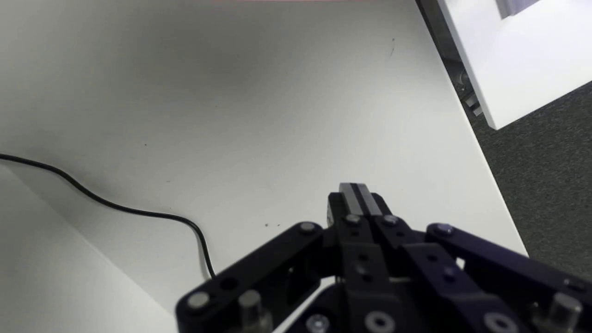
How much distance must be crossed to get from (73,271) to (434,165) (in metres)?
0.541

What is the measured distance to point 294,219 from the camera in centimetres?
48.1

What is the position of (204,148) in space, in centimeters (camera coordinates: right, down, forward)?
(-11.9, -2.4, 43.5)

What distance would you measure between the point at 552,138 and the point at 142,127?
165.0 cm

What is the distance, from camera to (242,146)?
1.422 feet

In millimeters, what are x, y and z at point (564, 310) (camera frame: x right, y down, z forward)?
(73, 38, 84)

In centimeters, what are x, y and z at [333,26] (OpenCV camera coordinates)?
(5.0, -16.3, 37.0)

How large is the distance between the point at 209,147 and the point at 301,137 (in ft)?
0.416

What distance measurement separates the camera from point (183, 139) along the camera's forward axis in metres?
0.430

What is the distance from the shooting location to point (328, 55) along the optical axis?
0.383 m

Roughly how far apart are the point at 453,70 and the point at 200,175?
510 millimetres

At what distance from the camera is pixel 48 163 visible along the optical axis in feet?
1.467

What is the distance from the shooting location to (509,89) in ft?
1.806

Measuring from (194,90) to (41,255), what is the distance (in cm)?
31.4

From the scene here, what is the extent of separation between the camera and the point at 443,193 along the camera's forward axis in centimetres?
45.8

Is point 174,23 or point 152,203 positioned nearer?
point 174,23

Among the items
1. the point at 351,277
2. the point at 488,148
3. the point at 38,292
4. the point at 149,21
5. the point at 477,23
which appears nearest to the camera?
the point at 351,277

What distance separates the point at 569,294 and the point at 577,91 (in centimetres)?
168.5

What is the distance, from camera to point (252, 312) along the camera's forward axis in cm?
8.5

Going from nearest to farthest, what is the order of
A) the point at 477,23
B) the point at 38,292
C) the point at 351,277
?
the point at 351,277, the point at 38,292, the point at 477,23

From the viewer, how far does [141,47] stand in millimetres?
383

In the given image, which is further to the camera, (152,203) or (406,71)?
(152,203)
